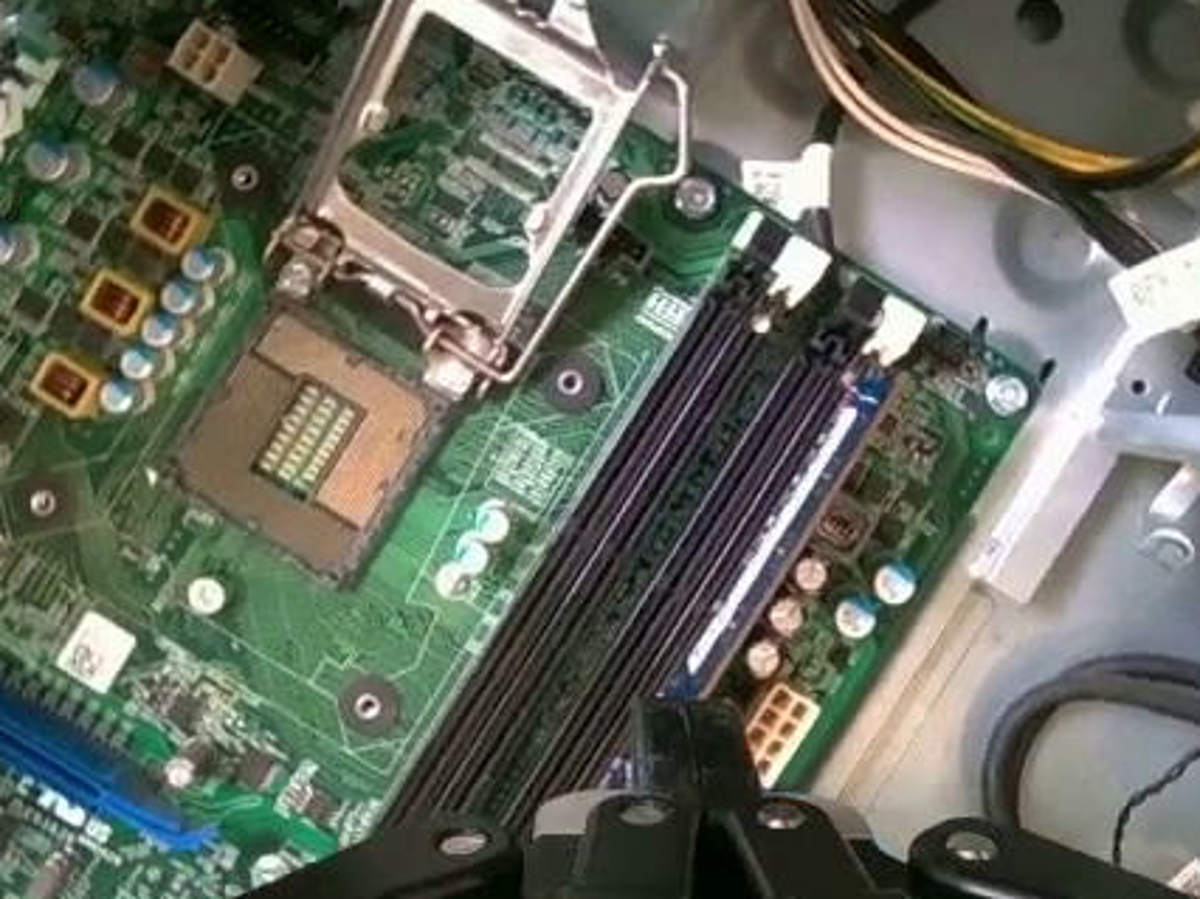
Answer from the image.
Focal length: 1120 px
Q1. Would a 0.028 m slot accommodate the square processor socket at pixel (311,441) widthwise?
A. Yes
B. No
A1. B

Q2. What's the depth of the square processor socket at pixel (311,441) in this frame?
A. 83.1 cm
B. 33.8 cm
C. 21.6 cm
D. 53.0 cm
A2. C

